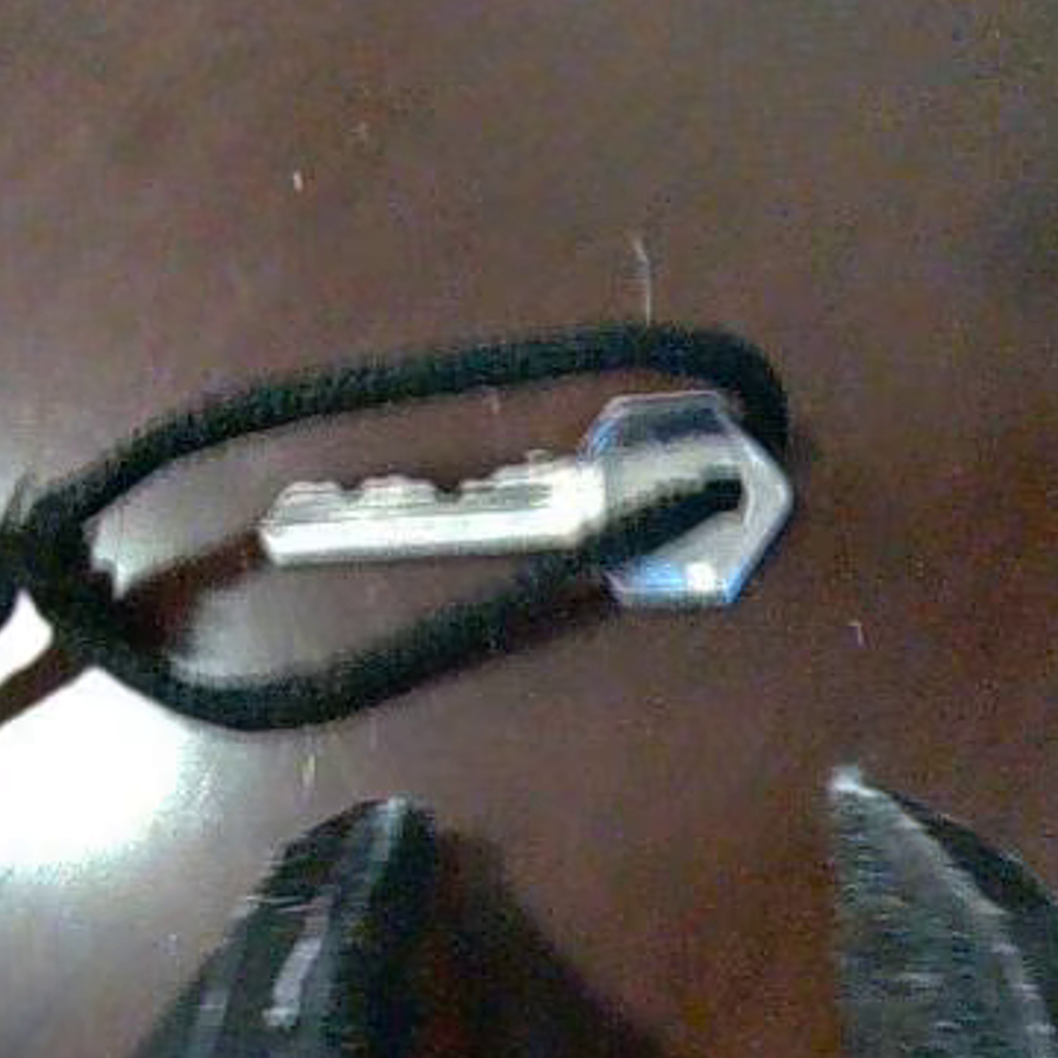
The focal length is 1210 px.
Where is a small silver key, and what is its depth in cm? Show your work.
Position in the image: (653, 439)
Endpoints: (277, 498), (792, 498)
Size in the image = 792 - 277 = 515 px
Physical size: about 5.9 cm
Distance from the camera = focal length * physical size / size in the image = 1210 * 5.9 / 515 = 13.9 cm
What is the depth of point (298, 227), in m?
0.154
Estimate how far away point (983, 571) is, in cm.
12.6
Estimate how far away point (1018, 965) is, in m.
0.080
